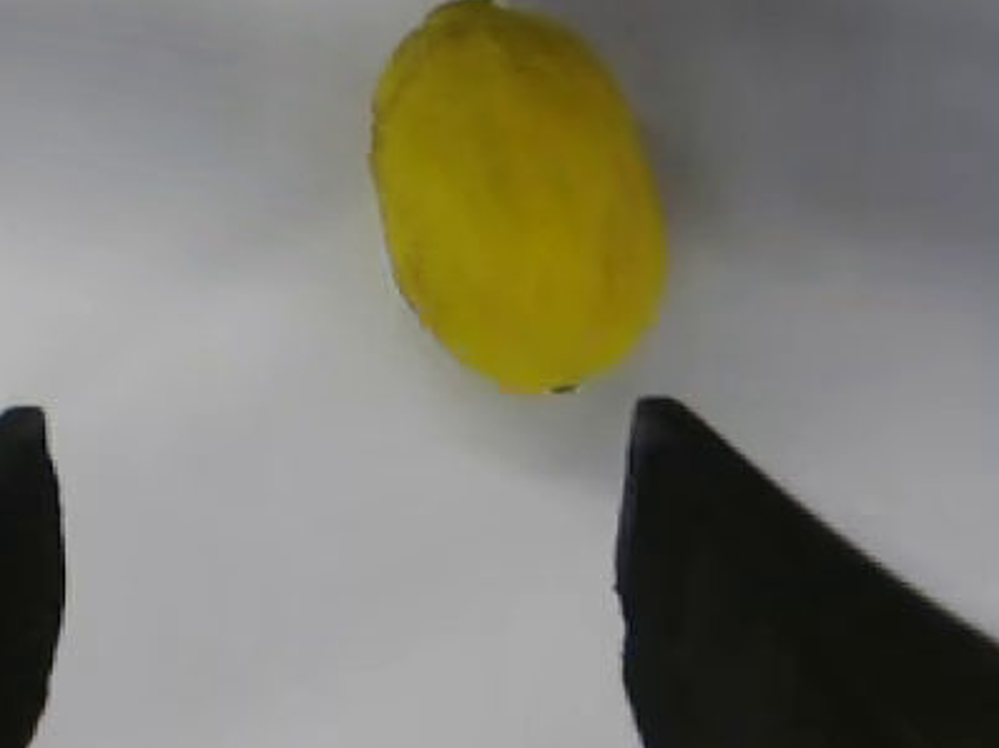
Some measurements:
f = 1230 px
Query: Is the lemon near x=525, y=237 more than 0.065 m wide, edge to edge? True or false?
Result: False.
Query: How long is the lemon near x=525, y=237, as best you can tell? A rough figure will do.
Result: 0.07 m.
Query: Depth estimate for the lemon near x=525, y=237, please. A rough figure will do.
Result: 0.20 m.
